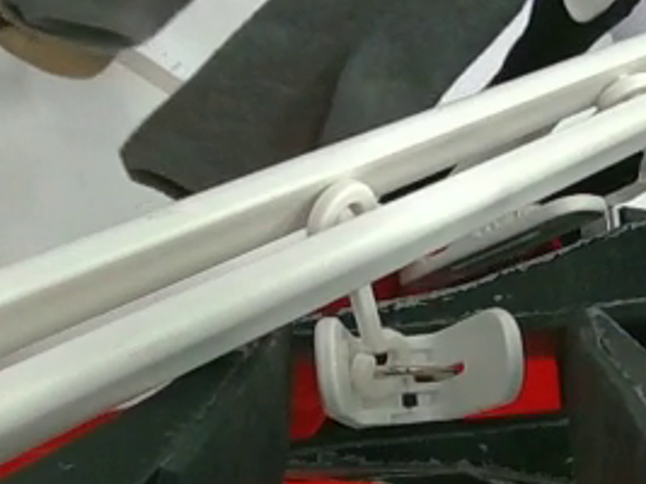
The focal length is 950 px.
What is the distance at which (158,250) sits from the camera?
128 mm

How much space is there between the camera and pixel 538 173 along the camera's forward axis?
14.9 centimetres

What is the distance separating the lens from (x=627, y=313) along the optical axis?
16.2 cm

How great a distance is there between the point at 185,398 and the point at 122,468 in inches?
0.76

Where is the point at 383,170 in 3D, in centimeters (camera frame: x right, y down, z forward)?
(1.0, -1.1, 14.6)

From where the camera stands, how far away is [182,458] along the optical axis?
91 millimetres

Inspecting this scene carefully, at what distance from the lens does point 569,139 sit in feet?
0.51

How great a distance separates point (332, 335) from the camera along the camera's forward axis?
162 mm

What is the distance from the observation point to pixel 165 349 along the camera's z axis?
0.12m

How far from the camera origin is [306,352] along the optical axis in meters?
0.17

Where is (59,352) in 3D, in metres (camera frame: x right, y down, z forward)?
(-0.031, 0.013, 0.115)

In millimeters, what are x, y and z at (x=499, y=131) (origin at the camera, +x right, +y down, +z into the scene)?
(30, -19, 158)

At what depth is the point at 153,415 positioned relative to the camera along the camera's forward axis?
10.2 cm
